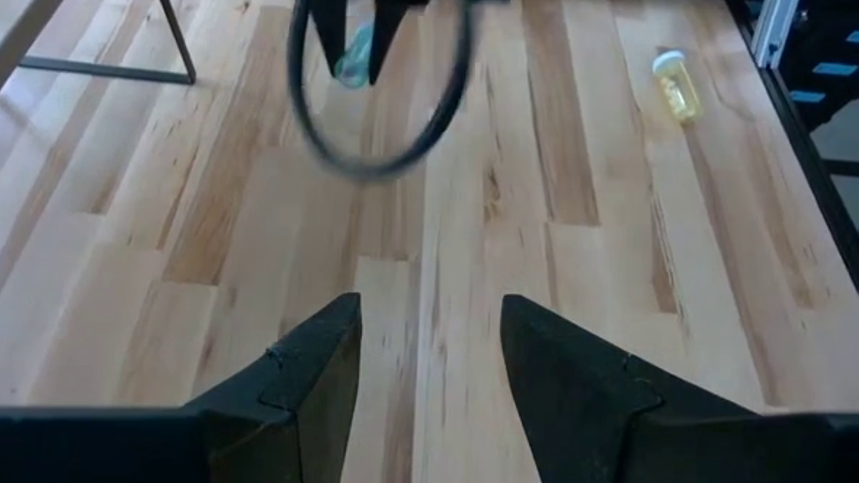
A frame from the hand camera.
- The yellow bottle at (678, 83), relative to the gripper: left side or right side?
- I'd say right.
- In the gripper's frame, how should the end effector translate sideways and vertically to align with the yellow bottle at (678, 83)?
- It's 9.5 inches to the right and 1.6 inches up in the gripper's frame.
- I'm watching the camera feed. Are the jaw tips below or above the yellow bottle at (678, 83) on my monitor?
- The jaw tips appear below the yellow bottle at (678, 83) in the image.
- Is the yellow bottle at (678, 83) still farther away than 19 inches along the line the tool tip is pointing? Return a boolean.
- False
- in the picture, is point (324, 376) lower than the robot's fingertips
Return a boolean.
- True.
